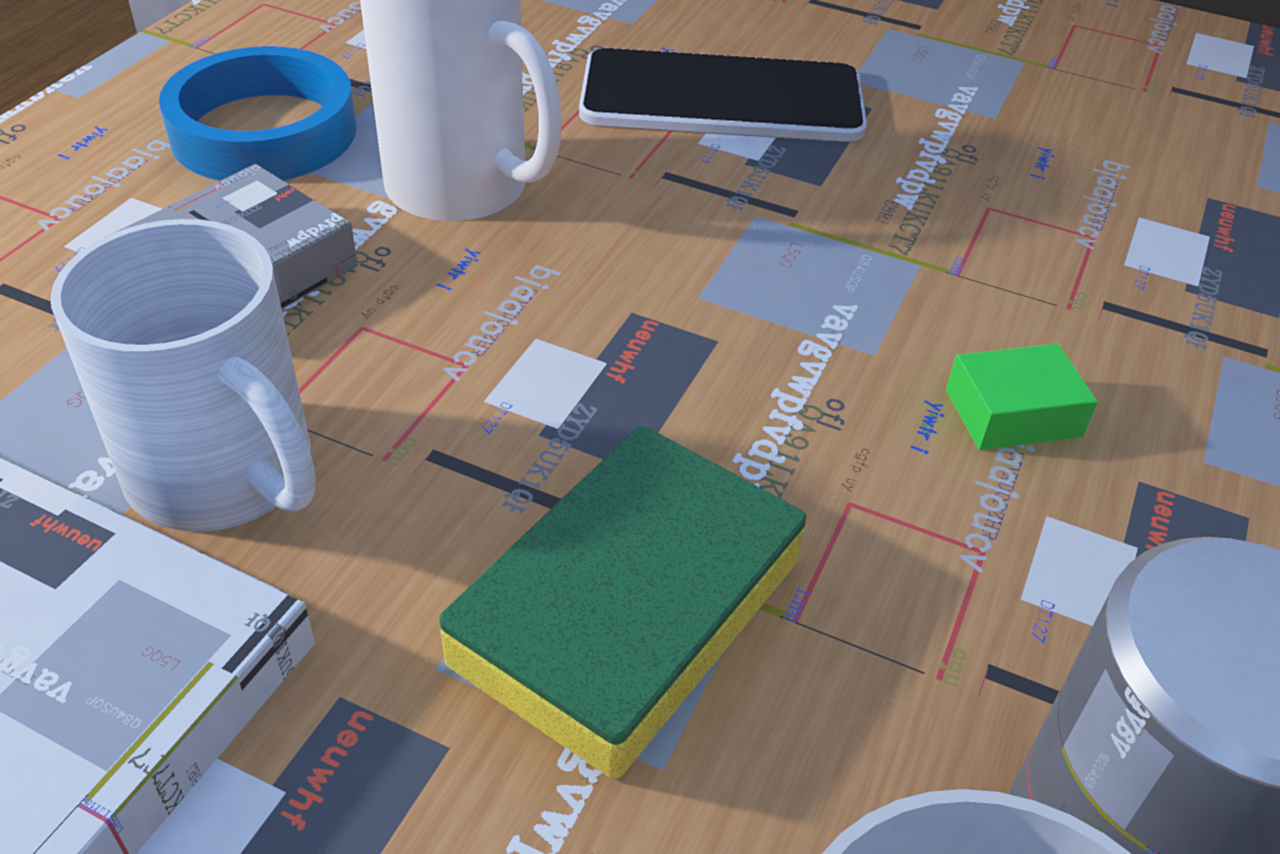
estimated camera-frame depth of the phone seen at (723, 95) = 67.0 cm
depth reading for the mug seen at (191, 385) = 40.2 cm
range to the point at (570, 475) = 47.7 cm
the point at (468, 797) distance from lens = 37.9 cm
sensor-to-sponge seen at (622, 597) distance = 40.2 cm
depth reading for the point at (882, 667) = 41.9 cm
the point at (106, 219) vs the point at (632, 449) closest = The point at (632, 449)
